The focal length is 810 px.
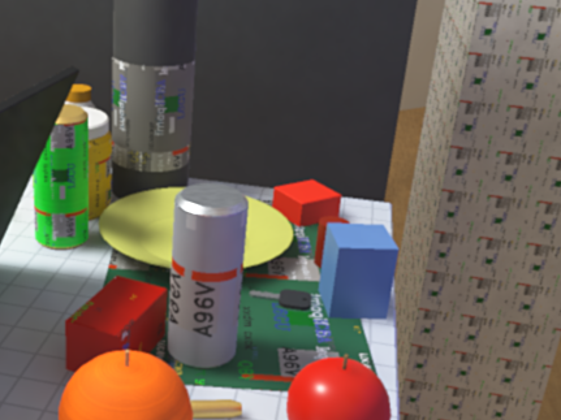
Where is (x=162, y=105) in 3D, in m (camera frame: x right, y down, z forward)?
(-0.123, -0.109, 0.834)

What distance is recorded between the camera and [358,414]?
0.503 metres

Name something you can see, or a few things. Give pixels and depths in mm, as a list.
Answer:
- key [287, 298]: 713 mm
- box [116, 321]: 573 mm
- block [357, 271]: 683 mm

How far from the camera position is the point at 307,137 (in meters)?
1.223

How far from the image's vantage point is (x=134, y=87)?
82.5 centimetres

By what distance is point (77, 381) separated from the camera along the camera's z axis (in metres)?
0.469

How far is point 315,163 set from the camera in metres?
1.238

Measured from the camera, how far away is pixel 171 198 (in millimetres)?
862

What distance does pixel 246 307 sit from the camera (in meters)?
0.698

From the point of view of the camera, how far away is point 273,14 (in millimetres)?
1157
